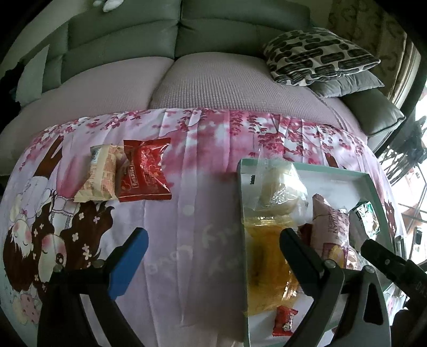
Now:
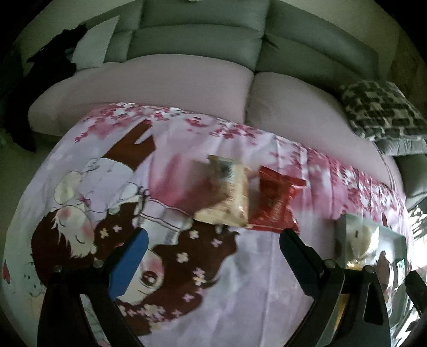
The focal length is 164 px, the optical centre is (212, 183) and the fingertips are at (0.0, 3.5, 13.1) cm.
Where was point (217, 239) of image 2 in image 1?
[97, 215]
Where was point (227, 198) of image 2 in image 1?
[89, 177]
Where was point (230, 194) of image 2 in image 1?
[92, 173]
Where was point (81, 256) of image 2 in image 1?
[27, 255]
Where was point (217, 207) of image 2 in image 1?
[84, 186]
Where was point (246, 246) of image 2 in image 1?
[120, 218]
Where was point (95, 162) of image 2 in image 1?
[29, 182]
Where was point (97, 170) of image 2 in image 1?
[30, 187]
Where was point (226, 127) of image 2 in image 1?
[117, 118]
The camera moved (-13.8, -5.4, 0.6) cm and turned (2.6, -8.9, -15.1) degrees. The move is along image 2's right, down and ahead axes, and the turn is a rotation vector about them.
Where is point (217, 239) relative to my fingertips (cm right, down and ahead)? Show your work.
In image 1: (97, 215)
Lens distortion: too large to triangulate
Depth by eye ≈ 19.1 cm
Right of the camera ≈ 0.6 cm
Down from the camera ≈ 6.7 cm
From the fingertips = (right, down, depth) − fingertips = (0.6, 6.7, 19.1) − (0.0, 3.5, 13.1) = (0.6, 3.2, 6.0) cm
If I closed now, would that point be between the fingertips? no
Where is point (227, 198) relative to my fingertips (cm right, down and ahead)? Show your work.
In image 1: (89, 177)
Lens distortion: too large to triangulate
Depth by eye ≈ 17.8 cm
Right of the camera = (x − centre x) × depth / focal length = (227 − 212) × 17.8 / 164 = 1.6 cm
Down from the camera = (y − centre y) × depth / focal length = (198 − 183) × 17.8 / 164 = 1.6 cm
From the fingertips = (right, down, depth) − fingertips = (1.6, 1.6, 17.8) − (0.0, 3.5, 13.1) = (1.6, -1.9, 4.7) cm
If I closed now, would that point be between the fingertips? no
